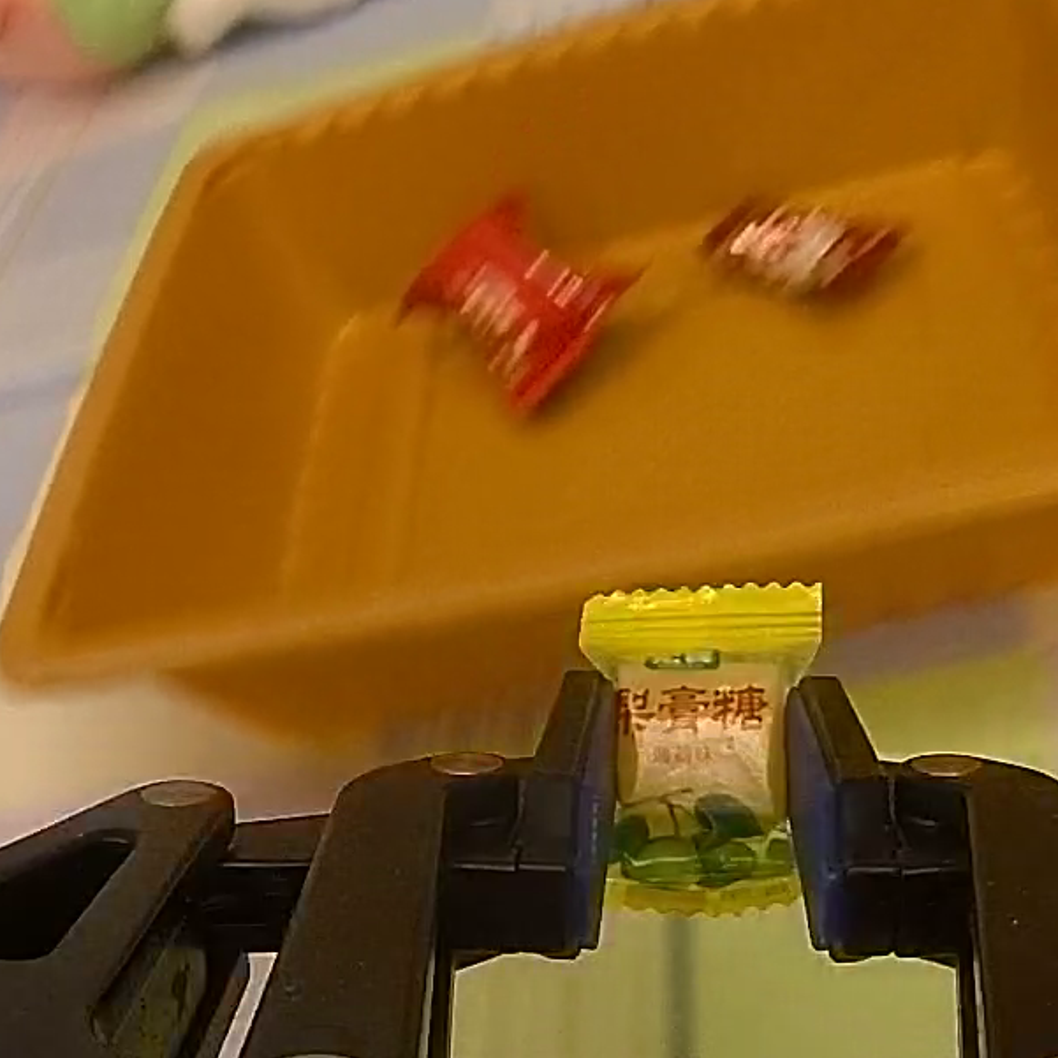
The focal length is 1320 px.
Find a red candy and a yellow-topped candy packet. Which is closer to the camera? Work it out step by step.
Red candy: at (521, 298), depth ≈ 35.6 cm
Yellow-topped candy packet: at (687, 863), depth ≈ 12.7 cm
Compare the depths: 12.7 < 35.6
Answer: yellow-topped candy packet
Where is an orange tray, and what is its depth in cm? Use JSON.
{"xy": [296, 513], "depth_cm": 35.5}
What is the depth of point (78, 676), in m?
0.241
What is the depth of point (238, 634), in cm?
23.8
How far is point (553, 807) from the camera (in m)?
0.095
